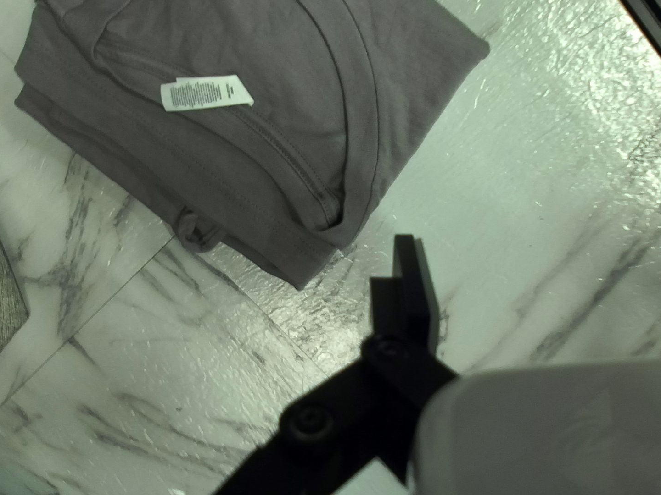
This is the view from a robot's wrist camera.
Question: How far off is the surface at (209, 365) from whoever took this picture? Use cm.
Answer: 39.1 centimetres

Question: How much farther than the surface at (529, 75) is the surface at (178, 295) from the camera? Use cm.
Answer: 6.1 centimetres

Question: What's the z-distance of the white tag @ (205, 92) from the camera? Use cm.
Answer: 30.9 centimetres

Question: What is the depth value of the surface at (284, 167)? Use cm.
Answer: 31.9 centimetres

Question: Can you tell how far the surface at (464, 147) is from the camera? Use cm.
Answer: 33.3 centimetres

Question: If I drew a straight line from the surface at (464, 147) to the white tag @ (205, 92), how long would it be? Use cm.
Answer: 16.9 centimetres

